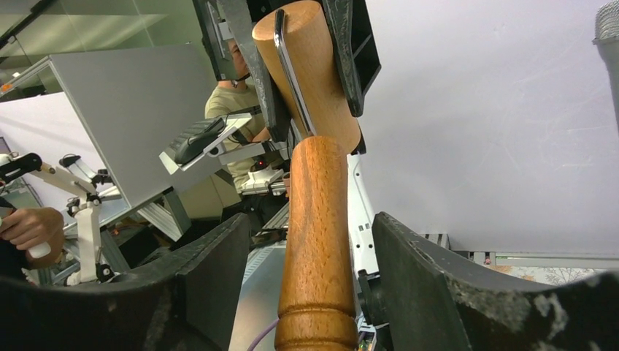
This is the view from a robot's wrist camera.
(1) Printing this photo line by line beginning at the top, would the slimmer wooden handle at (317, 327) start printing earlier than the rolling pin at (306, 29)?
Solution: No.
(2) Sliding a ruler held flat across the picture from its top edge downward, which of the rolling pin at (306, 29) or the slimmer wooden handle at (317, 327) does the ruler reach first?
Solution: The rolling pin.
